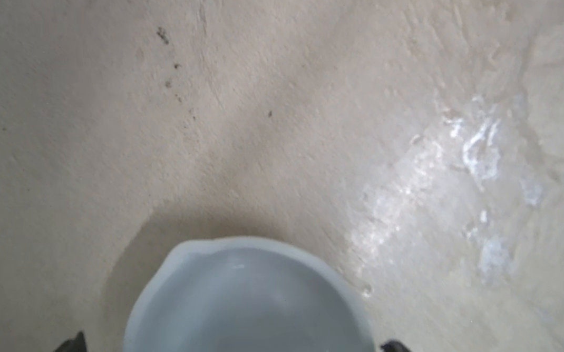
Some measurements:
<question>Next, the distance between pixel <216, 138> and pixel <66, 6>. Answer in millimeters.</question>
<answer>60 millimeters</answer>
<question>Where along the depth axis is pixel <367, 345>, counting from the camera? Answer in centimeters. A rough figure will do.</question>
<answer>10 centimeters</answer>
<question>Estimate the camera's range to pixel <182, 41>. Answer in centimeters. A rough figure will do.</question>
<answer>10 centimeters</answer>
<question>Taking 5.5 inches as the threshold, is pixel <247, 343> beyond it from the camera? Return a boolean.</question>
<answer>False</answer>
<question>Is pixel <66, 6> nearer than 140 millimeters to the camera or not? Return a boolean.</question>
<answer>True</answer>
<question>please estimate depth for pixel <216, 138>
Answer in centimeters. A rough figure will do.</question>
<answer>11 centimeters</answer>
